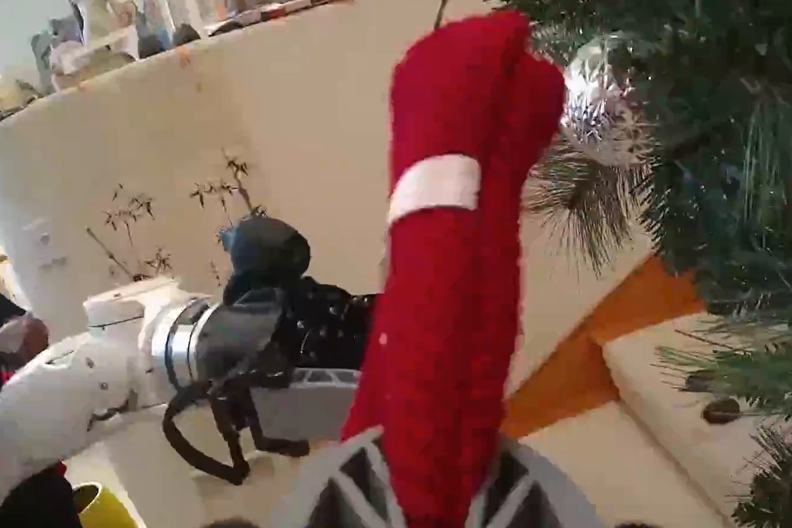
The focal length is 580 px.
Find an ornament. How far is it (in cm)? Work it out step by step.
Location: (605, 124)
Edges: (580, 49), (617, 167)
Span in the image = sqrt((617 - 580)^2 + (167 - 49)^2) = 124 px
True span: about 6.9 cm
Distance from the camera = focal length * true span / span in the image = 580 * 6.9 / 124 = 32.3 cm
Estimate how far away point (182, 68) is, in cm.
139.3
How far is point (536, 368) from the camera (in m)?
1.778
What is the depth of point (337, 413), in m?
0.240
